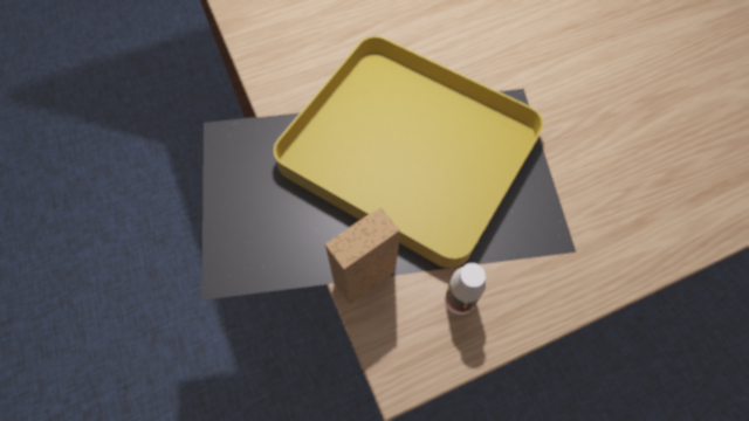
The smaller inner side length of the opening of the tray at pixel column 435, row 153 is 29.1 centimetres.
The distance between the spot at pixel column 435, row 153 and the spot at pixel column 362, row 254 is 29.6 centimetres.
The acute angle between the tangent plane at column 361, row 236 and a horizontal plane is 0 deg.
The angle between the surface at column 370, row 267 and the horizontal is 90 deg.
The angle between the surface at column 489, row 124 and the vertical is 90 deg.
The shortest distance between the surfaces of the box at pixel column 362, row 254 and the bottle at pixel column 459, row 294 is 7.7 centimetres.
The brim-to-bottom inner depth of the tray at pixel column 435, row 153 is 3.8 centimetres.
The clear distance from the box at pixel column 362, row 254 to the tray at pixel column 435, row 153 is 2.8 centimetres.
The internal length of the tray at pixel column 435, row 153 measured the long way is 33.3 centimetres.
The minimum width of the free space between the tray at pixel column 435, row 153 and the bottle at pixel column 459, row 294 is 2.5 centimetres.
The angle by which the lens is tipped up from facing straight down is 26 deg.
